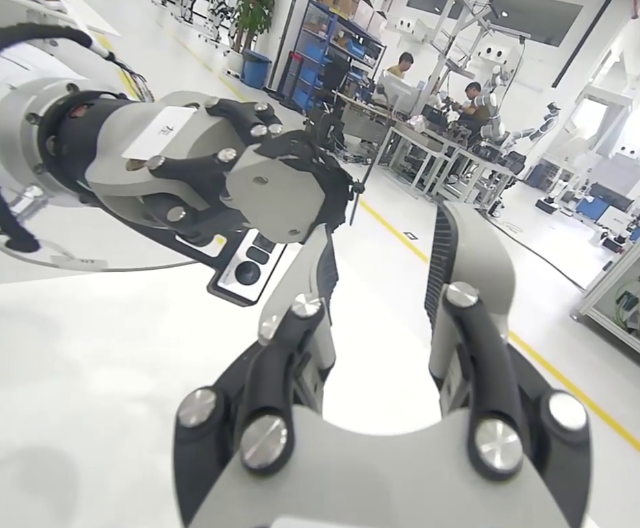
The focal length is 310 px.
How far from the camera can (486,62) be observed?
11.150 ft

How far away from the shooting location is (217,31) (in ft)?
17.40

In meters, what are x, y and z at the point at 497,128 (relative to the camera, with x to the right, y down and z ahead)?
(2.214, -1.691, 3.273)

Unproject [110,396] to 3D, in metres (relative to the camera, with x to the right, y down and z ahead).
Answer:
(-0.209, 0.132, 0.396)

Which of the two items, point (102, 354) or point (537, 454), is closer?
point (537, 454)

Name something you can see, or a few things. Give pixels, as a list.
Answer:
- zip tie (356,204)

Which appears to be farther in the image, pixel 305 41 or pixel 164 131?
pixel 305 41

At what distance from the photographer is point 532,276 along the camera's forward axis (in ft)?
9.66

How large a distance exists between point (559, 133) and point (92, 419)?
6651 millimetres

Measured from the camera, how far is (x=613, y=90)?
4063 mm

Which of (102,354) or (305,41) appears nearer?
(102,354)

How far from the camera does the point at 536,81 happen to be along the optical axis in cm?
433.2

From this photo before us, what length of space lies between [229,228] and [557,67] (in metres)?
6.52

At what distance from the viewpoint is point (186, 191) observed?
0.15 metres

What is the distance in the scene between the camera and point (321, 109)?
3802mm

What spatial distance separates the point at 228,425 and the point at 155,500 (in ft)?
1.11

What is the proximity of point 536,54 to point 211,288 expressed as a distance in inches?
260.77

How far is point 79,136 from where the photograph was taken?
173mm
